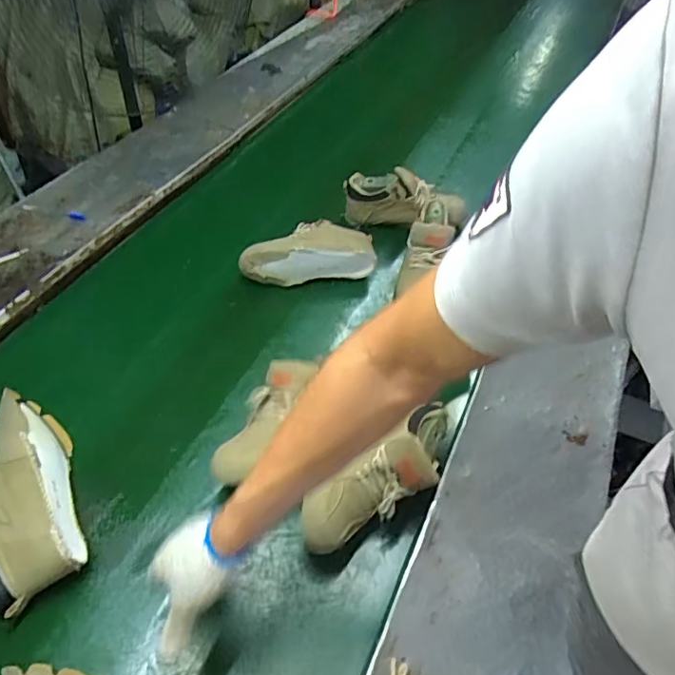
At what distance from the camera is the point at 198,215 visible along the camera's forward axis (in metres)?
1.35

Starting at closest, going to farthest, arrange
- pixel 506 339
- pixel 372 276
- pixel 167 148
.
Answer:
pixel 506 339 < pixel 372 276 < pixel 167 148

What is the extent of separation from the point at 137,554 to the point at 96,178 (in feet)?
2.78

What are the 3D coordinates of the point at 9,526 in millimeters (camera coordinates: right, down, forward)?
(-414, 238, 662)

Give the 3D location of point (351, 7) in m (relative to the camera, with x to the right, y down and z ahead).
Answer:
(0.048, -1.174, 1.838)

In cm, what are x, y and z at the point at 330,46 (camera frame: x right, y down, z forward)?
(-2.4, -93.3, 165.8)

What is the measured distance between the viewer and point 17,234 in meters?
1.04

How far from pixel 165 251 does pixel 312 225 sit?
413 mm

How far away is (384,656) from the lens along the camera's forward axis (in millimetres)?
631

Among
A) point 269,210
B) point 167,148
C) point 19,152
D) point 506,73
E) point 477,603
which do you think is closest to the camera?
point 477,603

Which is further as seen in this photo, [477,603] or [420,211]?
[420,211]

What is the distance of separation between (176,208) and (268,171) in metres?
0.38

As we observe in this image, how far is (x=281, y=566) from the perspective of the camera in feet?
2.45

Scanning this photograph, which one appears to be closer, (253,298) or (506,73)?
(253,298)

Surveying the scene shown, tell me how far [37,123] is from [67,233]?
1.38 meters

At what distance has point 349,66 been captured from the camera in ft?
5.63

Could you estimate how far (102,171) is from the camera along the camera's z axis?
3.926 feet

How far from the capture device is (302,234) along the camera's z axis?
42.17 inches

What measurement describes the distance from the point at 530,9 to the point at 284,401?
2053mm

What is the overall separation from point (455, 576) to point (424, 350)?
1.388 ft

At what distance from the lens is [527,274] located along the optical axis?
0.28 m

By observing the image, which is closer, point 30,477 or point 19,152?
point 30,477

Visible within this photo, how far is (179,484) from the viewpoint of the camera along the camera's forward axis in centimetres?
79.2
